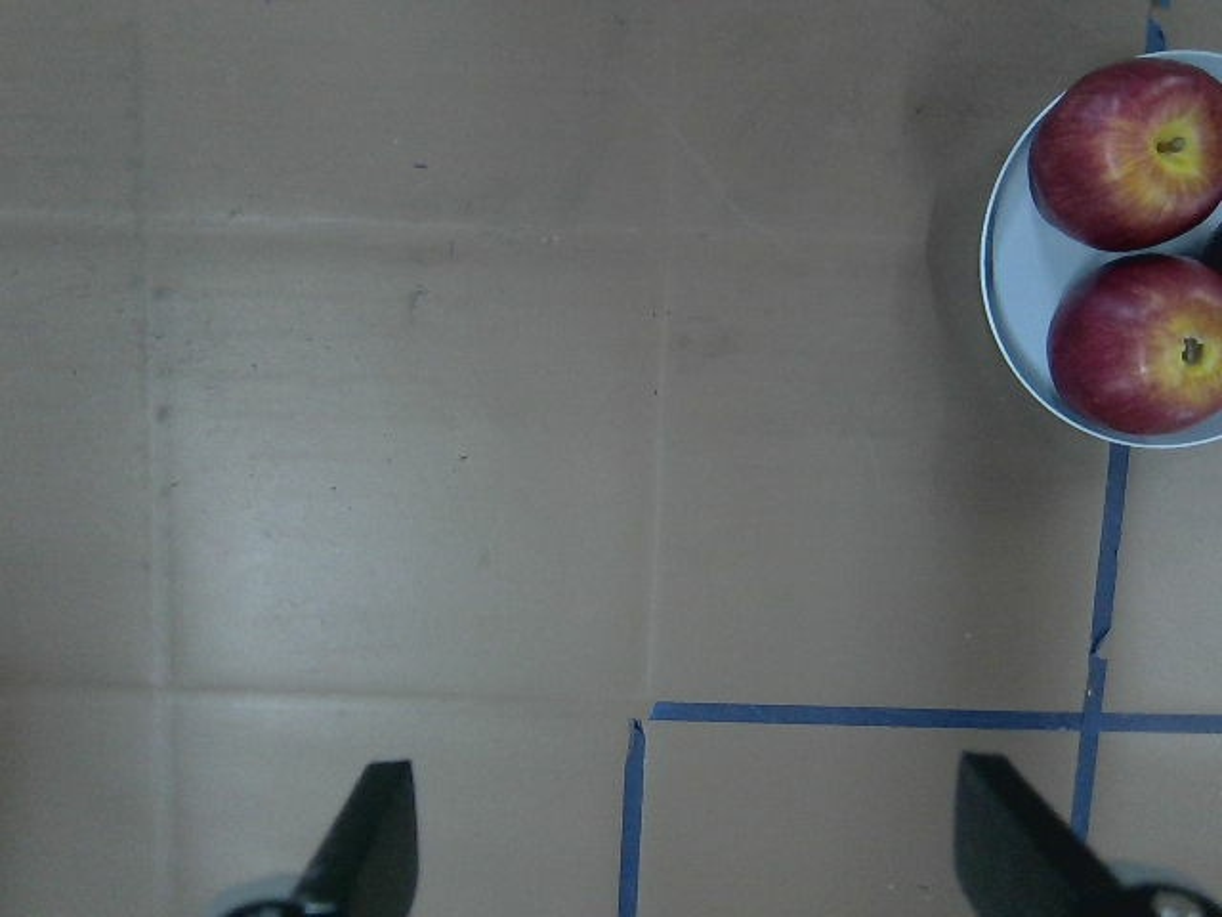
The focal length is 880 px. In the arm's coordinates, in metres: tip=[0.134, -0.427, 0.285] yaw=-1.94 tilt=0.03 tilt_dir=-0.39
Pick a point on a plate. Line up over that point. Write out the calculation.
Plate: at (1033, 262)
Going straight down, the gripper lands at: (641, 541)
Gap right in the image ≈ 0.191 m
Gap up in the image ≈ 0.134 m
Image right, in the arm's axes = (cos(yaw), sin(yaw)) = (cos(-1.94), sin(-1.94)) = (-0.361, -0.933)
Image up, in the arm's axes = (-sin(yaw), cos(yaw)) = (0.933, -0.361)
Move = gap right · image right + gap up · image up = 0.191 · (-0.361, -0.933) + 0.134 · (0.933, -0.361) = (0.056, -0.227) m
New position = tip + move = (0.134, -0.427) + (0.056, -0.227) = (0.190, -0.654) m
Length of the move = √(0.056² + (-0.227)²) = 0.234 m
Already lined up (within 0.02 m)? 0.234 ≥ 0.02, so no
